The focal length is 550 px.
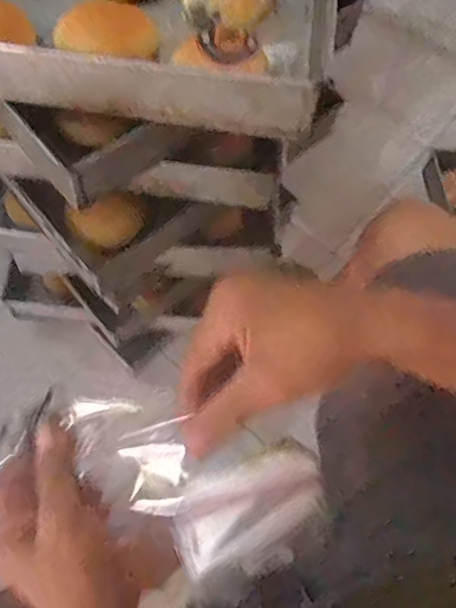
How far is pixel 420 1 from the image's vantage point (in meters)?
1.480

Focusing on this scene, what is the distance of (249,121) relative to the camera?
45.6cm

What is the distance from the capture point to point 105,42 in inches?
18.28

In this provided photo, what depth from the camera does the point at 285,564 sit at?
0.548 meters

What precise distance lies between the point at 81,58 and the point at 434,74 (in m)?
1.214

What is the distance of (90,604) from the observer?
0.353 meters

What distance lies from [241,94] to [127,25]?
0.134 metres

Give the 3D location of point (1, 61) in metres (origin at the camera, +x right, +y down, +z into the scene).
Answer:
(-0.190, -0.203, 0.421)

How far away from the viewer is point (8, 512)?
367 mm

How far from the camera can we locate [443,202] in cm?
112.2

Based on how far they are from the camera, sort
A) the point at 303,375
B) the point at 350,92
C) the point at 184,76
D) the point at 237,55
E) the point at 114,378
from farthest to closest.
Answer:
the point at 350,92
the point at 114,378
the point at 237,55
the point at 184,76
the point at 303,375

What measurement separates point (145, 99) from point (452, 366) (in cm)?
31.0

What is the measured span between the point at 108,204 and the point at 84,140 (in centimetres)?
10.8

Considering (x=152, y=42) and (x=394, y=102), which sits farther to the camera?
(x=394, y=102)

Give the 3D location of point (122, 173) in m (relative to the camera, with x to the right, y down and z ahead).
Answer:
(-0.119, -0.147, 0.591)

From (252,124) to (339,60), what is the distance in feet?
3.211

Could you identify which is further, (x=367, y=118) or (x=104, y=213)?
(x=367, y=118)

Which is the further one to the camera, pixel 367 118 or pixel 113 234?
pixel 367 118

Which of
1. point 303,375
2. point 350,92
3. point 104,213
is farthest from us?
point 350,92

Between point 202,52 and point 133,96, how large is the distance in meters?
0.073

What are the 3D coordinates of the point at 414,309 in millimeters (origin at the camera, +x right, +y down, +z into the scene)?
(113, 1, 349)

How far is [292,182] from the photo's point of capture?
1305 millimetres

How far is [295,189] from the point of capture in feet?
4.293
